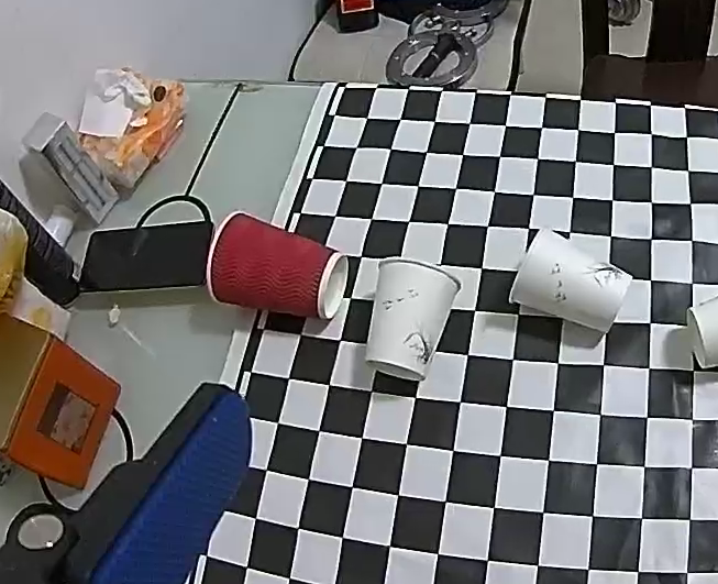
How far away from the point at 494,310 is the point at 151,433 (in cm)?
35.1

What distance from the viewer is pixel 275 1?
1158 millimetres

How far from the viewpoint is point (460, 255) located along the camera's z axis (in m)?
0.640

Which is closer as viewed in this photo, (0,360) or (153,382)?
(0,360)

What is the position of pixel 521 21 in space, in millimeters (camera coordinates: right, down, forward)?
(307, -528, 1216)

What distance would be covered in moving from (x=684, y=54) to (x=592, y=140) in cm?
61.3

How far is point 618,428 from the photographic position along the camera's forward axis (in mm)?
526

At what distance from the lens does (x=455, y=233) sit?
0.653 meters

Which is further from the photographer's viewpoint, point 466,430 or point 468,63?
point 468,63

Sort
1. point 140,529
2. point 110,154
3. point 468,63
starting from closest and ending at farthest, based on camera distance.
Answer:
1. point 140,529
2. point 110,154
3. point 468,63

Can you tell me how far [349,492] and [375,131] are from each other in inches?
15.46

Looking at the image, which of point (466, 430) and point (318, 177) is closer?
point (466, 430)

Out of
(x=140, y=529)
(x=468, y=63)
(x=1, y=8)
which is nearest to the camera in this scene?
(x=140, y=529)

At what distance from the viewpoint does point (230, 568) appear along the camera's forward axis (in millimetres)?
550

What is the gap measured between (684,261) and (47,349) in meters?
0.587

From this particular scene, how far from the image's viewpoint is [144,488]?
0.097 metres

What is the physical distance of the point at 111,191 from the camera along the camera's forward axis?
0.768 meters

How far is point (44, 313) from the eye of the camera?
647 millimetres

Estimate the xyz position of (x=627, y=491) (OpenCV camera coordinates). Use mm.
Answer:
(207, 168, 501)

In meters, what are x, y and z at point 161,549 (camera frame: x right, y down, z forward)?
(-0.032, 0.040, 0.096)

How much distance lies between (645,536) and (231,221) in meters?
0.448

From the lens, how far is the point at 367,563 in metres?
0.527

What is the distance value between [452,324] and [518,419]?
0.108 metres
